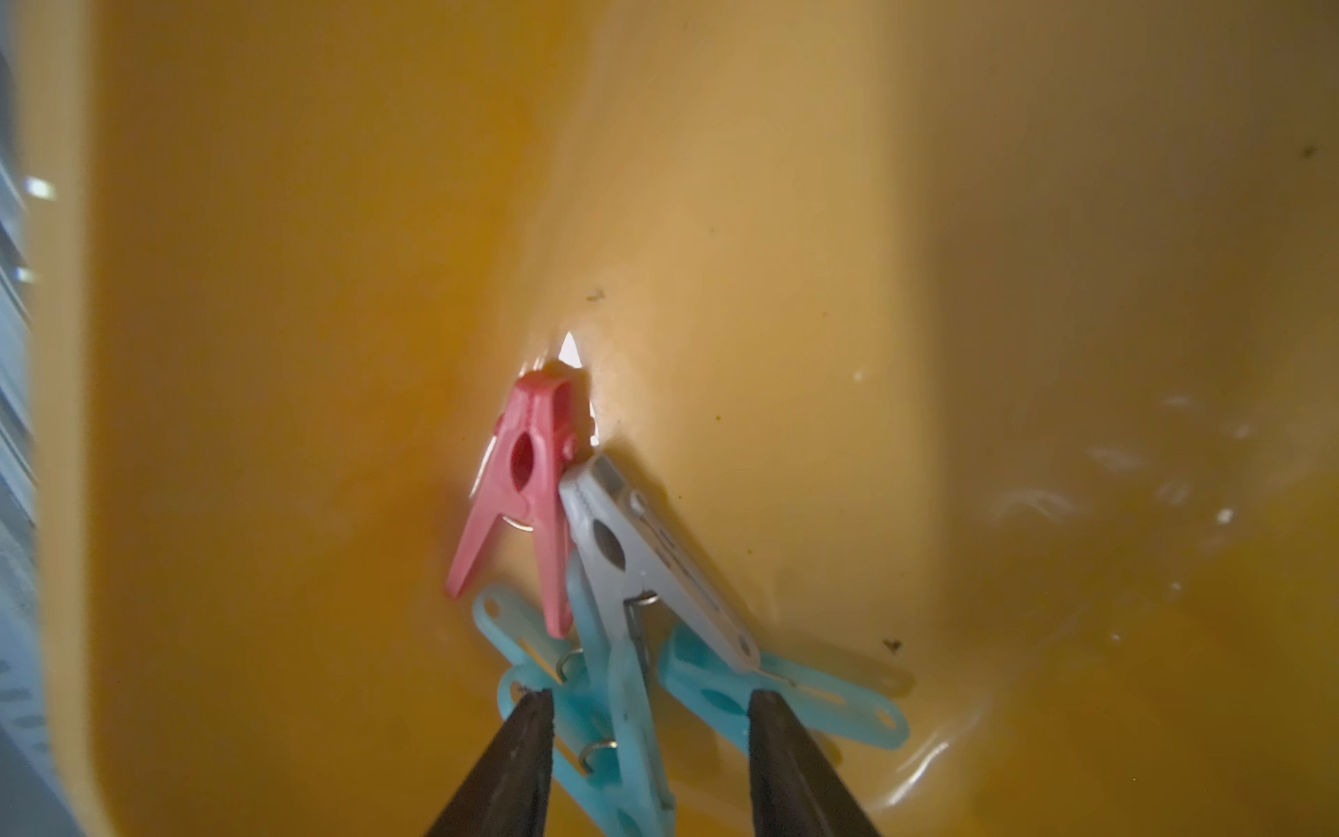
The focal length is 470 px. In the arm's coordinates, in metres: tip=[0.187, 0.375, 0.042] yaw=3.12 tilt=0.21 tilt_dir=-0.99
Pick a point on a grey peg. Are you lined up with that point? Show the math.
Grey peg: at (630, 552)
Spot straight below the gripper: (658, 668)
Error right in the image ≈ -0.006 m
Error up in the image ≈ 0.027 m
Image right, in the arm's axes = (cos(yaw), sin(yaw)) = (cos(3.12), sin(3.12)) = (-1.000, 0.022)
Image up, in the arm's axes = (-sin(yaw), cos(yaw)) = (-0.022, -1.000)
Move = error right × image right + error up × image up = -0.006 × (-1.000, 0.022) + 0.027 × (-0.022, -1.000) = (0.005, -0.027) m
New position = tip + move = (0.187, 0.375) + (0.005, -0.027) = (0.192, 0.348) m
Distance to move = √(0.005² + (-0.027)²) = 0.027 m
Lined up (within 0.02 m)? 0.027 ≥ 0.02, so no
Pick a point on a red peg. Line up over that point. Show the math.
Red peg: at (525, 471)
Spot straight below the gripper: (658, 668)
Error right in the image ≈ -0.030 m
Error up in the image ≈ 0.041 m
Image right, in the arm's axes = (cos(yaw), sin(yaw)) = (cos(3.12), sin(3.12)) = (-1.000, 0.022)
Image up, in the arm's axes = (-sin(yaw), cos(yaw)) = (-0.022, -1.000)
Move = error right × image right + error up × image up = -0.030 × (-1.000, 0.022) + 0.041 × (-0.022, -1.000) = (0.029, -0.042) m
New position = tip + move = (0.187, 0.375) + (0.029, -0.042) = (0.216, 0.333) m
Distance to move = √(0.029² + (-0.042)²) = 0.051 m
Already lined up (within 0.02 m)? 0.051 ≥ 0.02, so no
